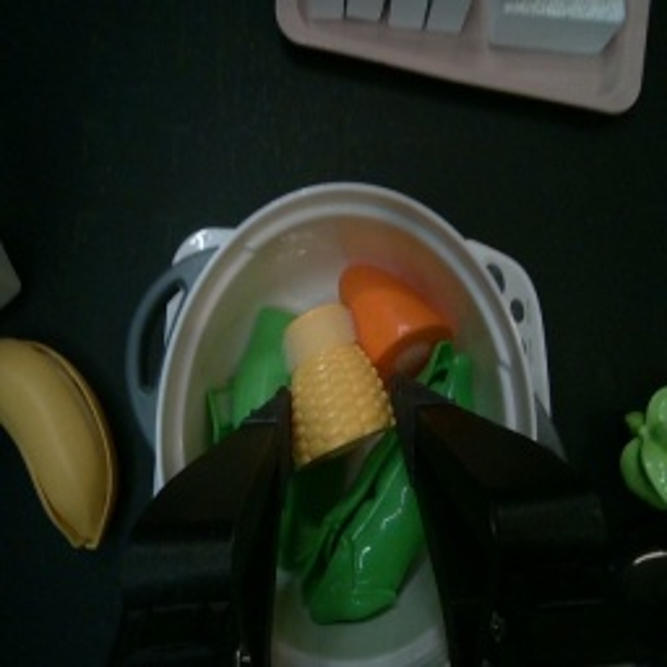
> What depth does the camera see the orange carrot at, in centimetres? If it isn't there, say "null".
15.7 centimetres
> Estimate the camera's range to the spot at pixel x=76, y=108. (Unit: centimetres)
23.4 centimetres
> Tell me how far into the scene the spot at pixel x=100, y=366 sits, measured from the camera. (Unit: centimetres)
21.1 centimetres
> Point to the white bowl. If it isn't there, say "null".
x=248, y=261
